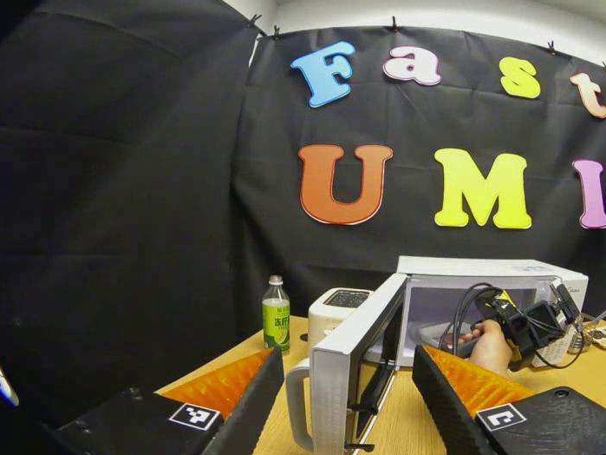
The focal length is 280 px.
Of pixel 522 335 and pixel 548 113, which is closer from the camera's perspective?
pixel 522 335

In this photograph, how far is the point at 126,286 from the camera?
65.0cm

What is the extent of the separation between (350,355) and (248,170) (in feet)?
2.759

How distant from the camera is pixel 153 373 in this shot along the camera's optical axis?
667mm

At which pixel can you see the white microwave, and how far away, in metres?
[498, 280], 0.389 metres

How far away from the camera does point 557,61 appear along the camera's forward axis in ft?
2.009

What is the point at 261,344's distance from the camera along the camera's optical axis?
59.9cm

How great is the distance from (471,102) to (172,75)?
3.385ft

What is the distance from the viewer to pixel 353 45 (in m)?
0.910

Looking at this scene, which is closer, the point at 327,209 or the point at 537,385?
the point at 537,385

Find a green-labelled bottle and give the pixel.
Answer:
(276,315)

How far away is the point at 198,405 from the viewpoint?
81 mm

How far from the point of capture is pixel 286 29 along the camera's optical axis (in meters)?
1.033

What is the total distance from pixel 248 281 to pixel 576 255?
3.822 feet

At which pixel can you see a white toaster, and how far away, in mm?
(335, 310), 488 mm

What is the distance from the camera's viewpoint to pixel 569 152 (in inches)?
24.15

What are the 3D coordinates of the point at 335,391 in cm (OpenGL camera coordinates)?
(1.7, -13.4, -16.7)

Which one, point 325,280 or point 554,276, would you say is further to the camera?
point 325,280

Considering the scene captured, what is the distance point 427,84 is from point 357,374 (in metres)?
1.050

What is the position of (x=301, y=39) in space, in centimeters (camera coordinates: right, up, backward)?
(-6.0, 94.2, -97.1)
